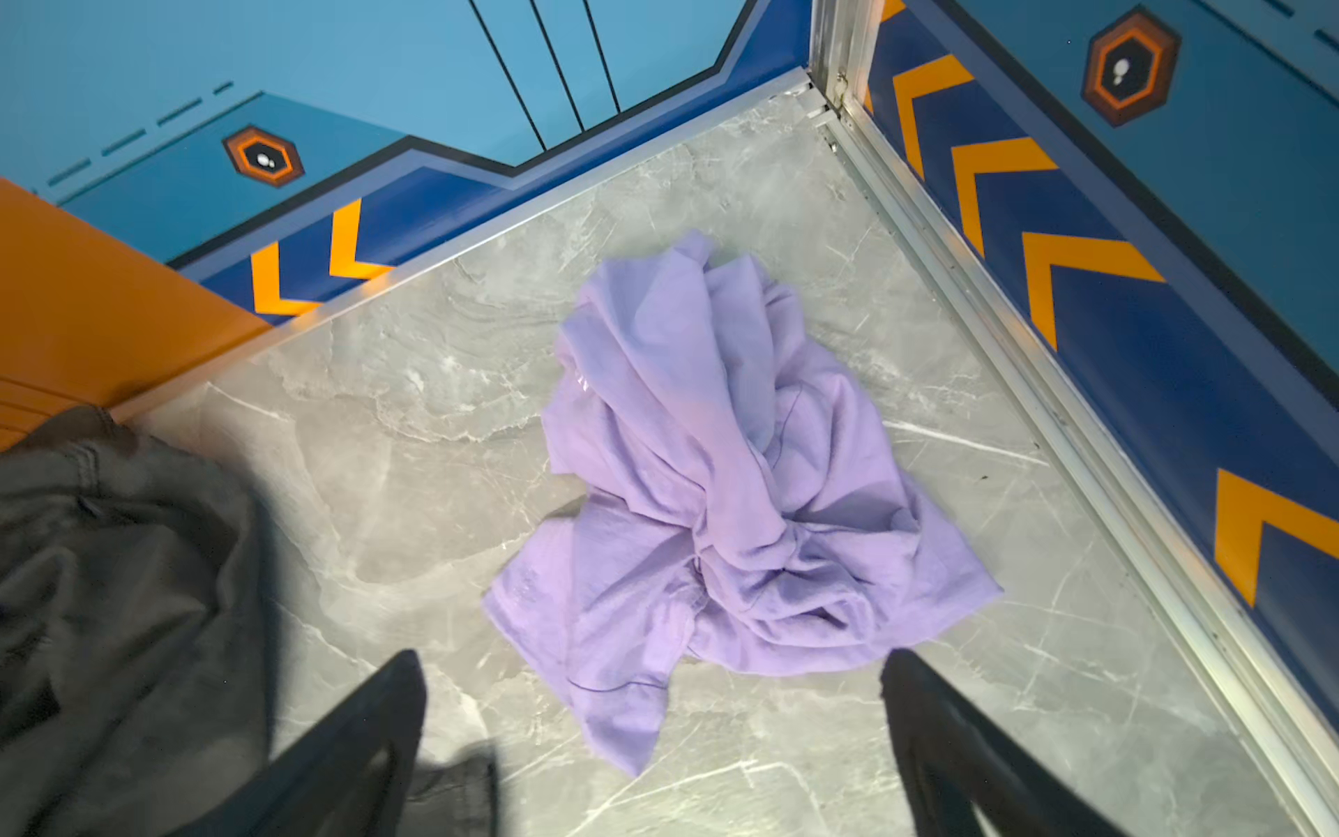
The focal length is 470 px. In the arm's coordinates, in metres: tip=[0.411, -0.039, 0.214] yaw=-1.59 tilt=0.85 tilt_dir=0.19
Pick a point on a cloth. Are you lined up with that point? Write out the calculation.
Cloth: pixel (755, 547)
Spot straight below the gripper: (726, 624)
Offset right in the image: about 0.019 m
Offset up in the image: about 0.034 m
Image right, in the arm's axes = (cos(yaw), sin(yaw)) = (cos(-1.59), sin(-1.59)) = (-0.019, -1.000)
Image up, in the arm's axes = (-sin(yaw), cos(yaw)) = (1.000, -0.019)
Move = offset right * image right + offset up * image up = 0.019 * (-0.019, -1.000) + 0.034 * (1.000, -0.019) = (0.034, -0.020) m
Goal = tip + move = (0.411, -0.039) + (0.034, -0.020) = (0.445, -0.059) m
Distance to move = sqrt(0.034^2 + (-0.020)^2) = 0.039 m
Lined up (within 0.02 m)? 0.039 >= 0.02, so no
